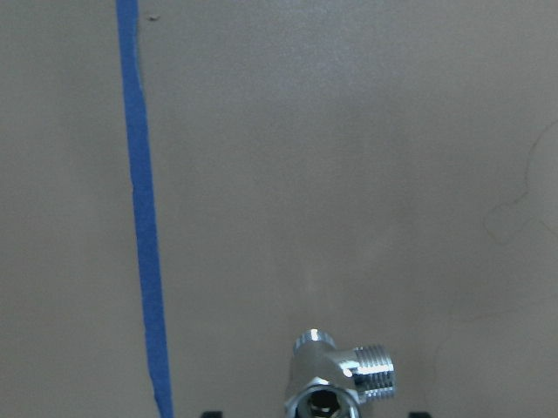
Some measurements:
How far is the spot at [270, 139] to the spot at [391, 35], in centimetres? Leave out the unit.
7.0
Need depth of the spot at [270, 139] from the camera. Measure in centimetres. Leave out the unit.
17.9
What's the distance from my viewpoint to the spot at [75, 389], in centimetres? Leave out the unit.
18.7
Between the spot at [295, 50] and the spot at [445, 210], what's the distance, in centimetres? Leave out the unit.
9.8
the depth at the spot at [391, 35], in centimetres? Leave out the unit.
17.6
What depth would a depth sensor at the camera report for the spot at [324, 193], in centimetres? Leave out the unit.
18.1
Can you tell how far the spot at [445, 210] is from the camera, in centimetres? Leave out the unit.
18.0
